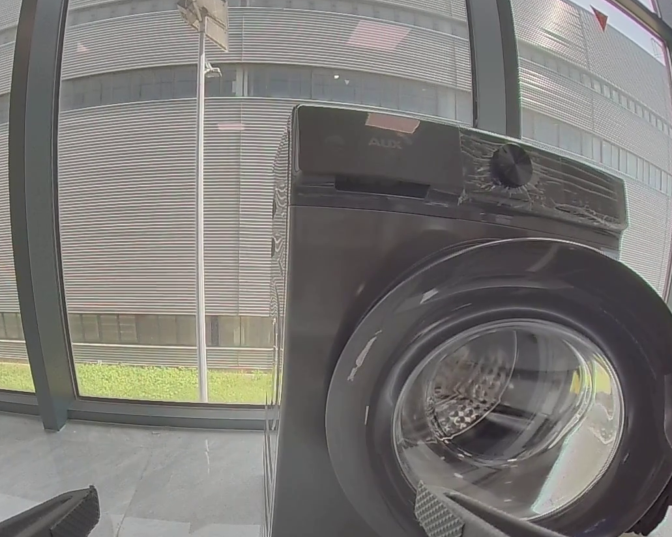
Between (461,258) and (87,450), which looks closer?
(461,258)

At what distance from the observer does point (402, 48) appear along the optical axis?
42.32 inches

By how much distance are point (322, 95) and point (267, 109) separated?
0.176 m

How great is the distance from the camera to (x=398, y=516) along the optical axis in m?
0.491

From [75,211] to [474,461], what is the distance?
1259 mm

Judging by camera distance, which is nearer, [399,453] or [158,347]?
[399,453]

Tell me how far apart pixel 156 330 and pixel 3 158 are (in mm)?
831

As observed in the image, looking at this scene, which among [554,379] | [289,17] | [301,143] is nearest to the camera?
[301,143]

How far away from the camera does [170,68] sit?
91.4 cm

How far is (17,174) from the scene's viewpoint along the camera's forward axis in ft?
2.284

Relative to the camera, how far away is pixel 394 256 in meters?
0.437

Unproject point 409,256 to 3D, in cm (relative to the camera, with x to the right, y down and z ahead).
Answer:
(9.4, -1.6, 44.2)

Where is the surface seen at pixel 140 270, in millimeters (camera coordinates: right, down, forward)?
(-619, -8, 968)

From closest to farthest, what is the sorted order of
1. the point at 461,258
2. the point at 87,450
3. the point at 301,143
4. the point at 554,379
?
1. the point at 301,143
2. the point at 461,258
3. the point at 554,379
4. the point at 87,450

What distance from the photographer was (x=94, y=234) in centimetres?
91.7

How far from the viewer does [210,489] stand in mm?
738

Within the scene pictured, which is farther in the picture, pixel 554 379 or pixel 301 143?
pixel 554 379

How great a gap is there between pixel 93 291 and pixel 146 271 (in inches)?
8.25

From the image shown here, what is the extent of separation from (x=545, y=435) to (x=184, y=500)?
0.825 metres

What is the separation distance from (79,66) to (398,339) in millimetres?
1243

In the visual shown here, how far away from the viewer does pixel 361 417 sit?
1.405ft

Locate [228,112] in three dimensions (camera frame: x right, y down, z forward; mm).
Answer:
(-307, -491, 974)

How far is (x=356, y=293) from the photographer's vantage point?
0.434m
